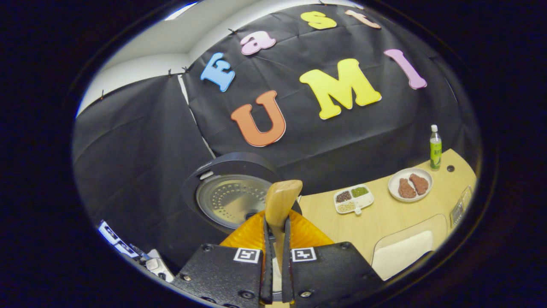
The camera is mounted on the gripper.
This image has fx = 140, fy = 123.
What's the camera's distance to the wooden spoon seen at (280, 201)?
Around 10.5 centimeters.

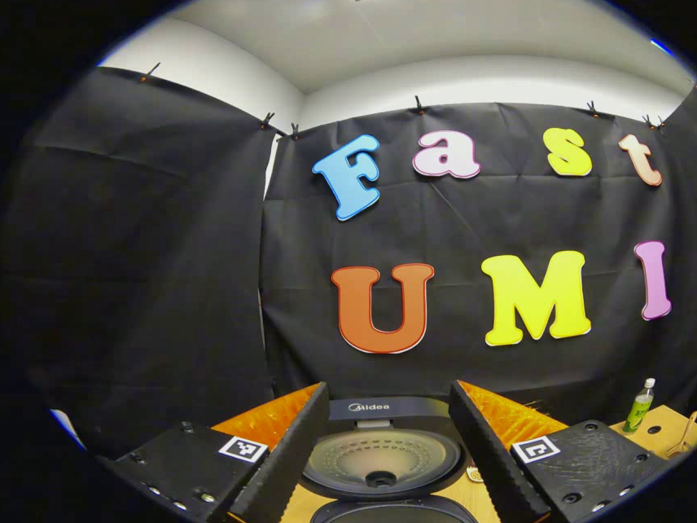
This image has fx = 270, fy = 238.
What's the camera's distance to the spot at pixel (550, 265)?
Around 58.2 centimeters.

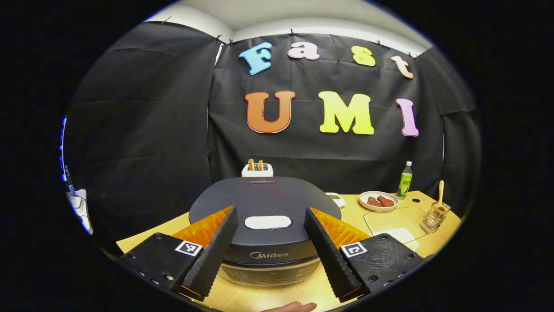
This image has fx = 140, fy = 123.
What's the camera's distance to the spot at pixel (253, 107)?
Around 80.8 centimeters.

